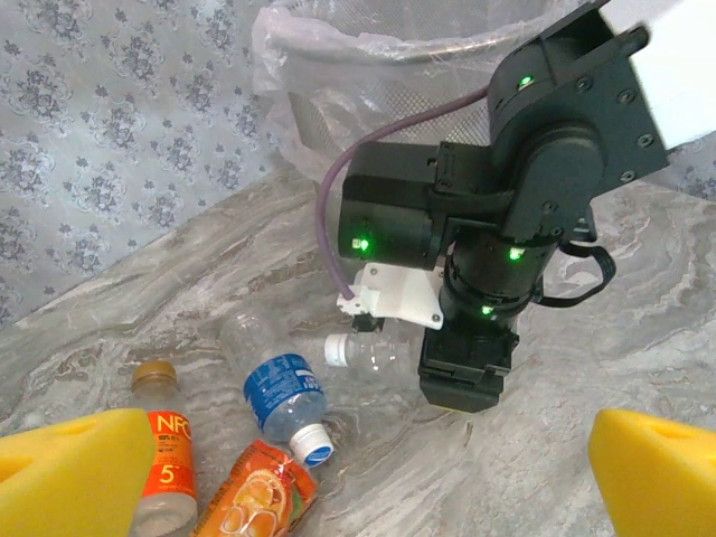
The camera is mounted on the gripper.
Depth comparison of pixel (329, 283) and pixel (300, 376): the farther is pixel (329, 283).
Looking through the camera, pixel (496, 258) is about 242mm away.
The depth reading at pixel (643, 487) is 77mm.
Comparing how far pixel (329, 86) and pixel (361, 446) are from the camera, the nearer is pixel (329, 86).
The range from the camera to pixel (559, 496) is 343mm.
